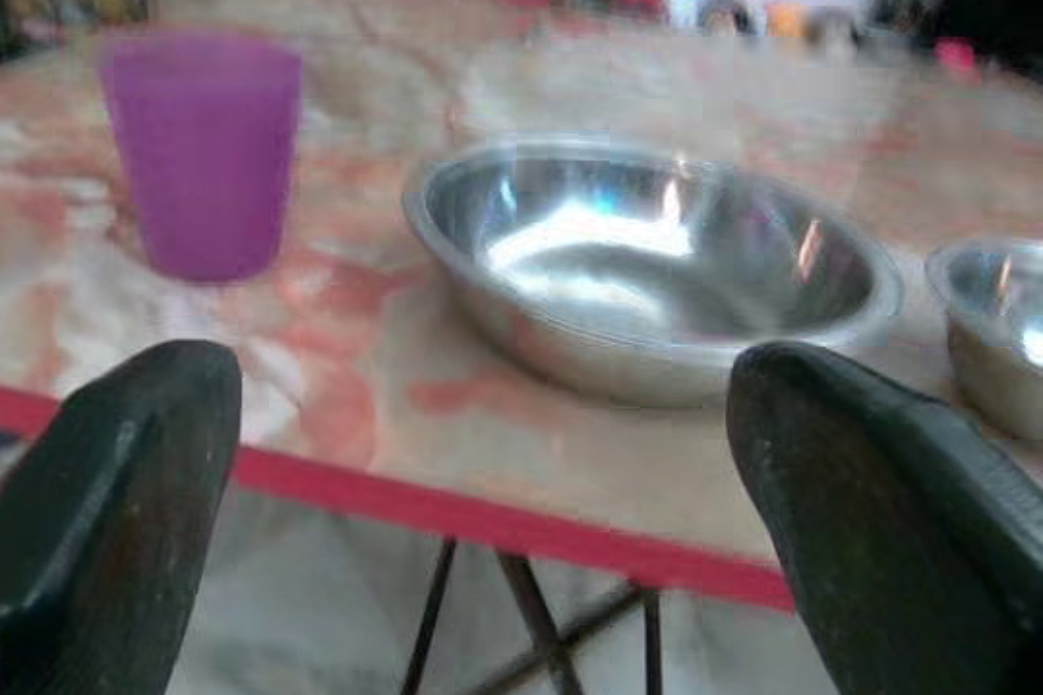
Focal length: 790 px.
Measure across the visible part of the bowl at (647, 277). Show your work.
Real size ≈ 16.4 cm
Edges: (408, 222), (879, 331)
Size in pixels = √((879 − 408)² + (331 − 222)²) = 483 px
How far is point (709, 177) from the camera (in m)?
0.331
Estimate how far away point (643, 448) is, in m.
0.249
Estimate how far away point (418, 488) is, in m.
0.230
